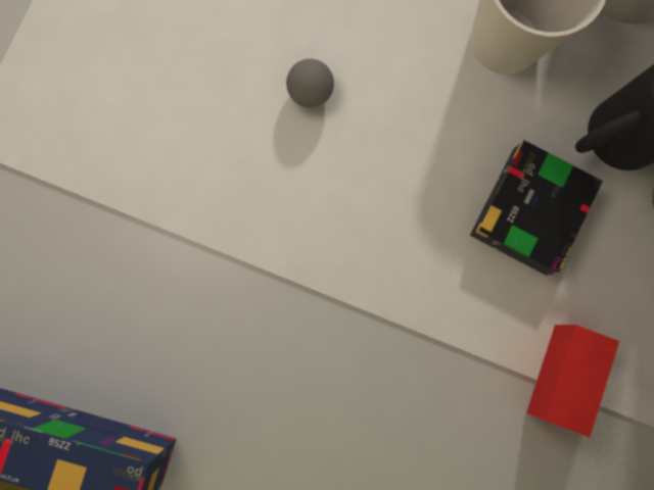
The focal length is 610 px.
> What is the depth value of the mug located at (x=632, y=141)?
475 millimetres
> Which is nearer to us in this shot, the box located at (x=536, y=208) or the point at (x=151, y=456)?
the point at (x=151, y=456)
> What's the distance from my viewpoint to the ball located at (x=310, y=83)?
486 millimetres
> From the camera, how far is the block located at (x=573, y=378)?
461 millimetres
